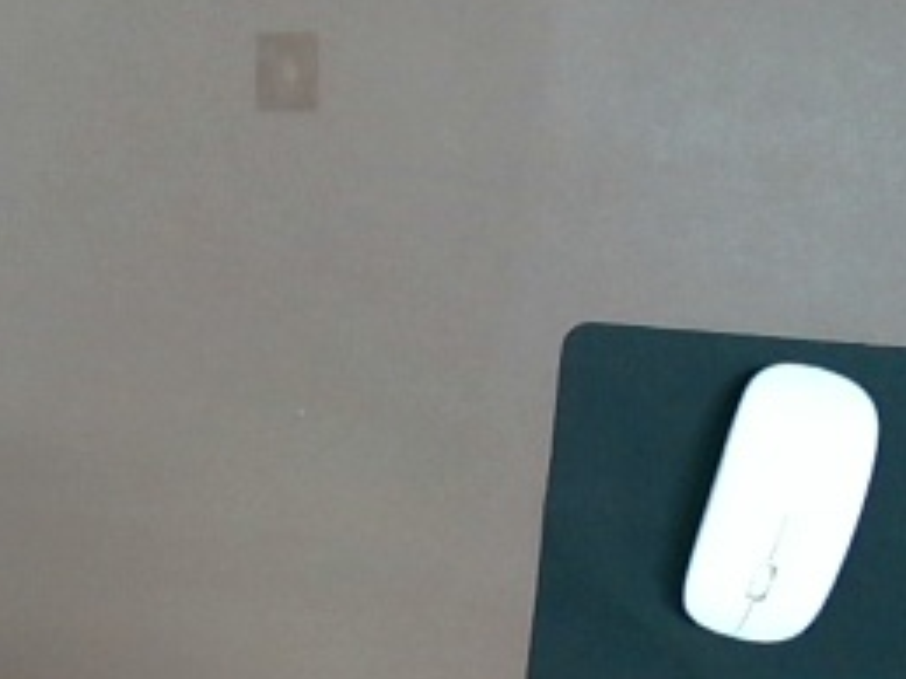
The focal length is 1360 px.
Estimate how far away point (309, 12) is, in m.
0.526
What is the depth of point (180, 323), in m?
0.550
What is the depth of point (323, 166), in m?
0.537
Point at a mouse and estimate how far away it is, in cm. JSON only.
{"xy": [792, 477], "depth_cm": 53.2}
